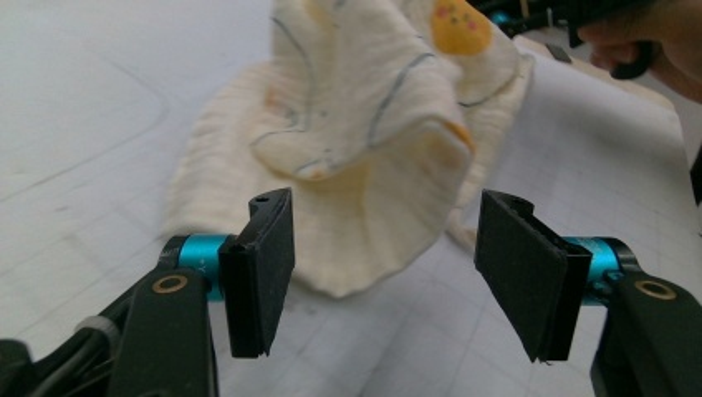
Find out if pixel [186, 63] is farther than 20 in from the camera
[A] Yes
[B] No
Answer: B
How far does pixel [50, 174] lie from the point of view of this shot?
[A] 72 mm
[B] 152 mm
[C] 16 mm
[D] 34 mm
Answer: B
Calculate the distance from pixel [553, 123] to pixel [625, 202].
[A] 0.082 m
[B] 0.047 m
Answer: A
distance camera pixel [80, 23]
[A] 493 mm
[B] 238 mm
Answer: B
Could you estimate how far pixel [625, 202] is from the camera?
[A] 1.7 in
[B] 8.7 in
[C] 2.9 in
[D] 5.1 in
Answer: B
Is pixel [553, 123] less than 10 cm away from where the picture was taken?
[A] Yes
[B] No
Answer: B
